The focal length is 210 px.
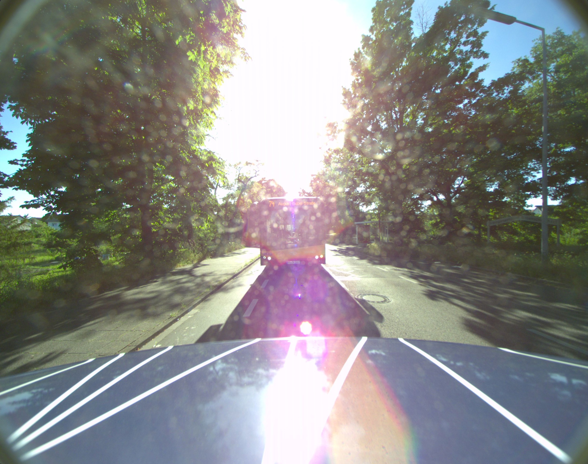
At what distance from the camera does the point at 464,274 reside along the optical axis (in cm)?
784

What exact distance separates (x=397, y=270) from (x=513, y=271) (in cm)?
360

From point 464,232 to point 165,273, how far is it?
25.8m

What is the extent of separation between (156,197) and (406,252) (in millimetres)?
14494

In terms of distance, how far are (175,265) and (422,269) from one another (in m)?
10.7

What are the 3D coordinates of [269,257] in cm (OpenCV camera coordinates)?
(-95, 88, 770)

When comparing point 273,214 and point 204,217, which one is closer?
point 273,214

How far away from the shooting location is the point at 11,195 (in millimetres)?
4874

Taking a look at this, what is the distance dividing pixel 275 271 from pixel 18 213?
866cm

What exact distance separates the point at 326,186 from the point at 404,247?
1624cm

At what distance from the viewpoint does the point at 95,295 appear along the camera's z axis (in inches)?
208

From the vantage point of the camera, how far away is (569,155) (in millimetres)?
11137

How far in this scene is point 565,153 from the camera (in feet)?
37.8

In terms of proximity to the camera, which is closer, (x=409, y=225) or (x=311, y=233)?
(x=311, y=233)

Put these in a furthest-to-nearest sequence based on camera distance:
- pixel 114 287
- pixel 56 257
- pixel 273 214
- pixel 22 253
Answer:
pixel 56 257
pixel 22 253
pixel 273 214
pixel 114 287

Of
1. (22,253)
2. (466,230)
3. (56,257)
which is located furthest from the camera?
(56,257)

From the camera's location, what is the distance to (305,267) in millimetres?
9742

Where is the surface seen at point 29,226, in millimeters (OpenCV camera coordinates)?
(-12098, -367, 9389)

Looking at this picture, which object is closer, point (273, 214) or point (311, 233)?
point (273, 214)

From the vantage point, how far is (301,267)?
9.90m

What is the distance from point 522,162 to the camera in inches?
538

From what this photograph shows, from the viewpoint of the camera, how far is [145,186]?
29.3 ft

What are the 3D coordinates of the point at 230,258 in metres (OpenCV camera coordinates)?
(-4.06, 1.50, 12.96)
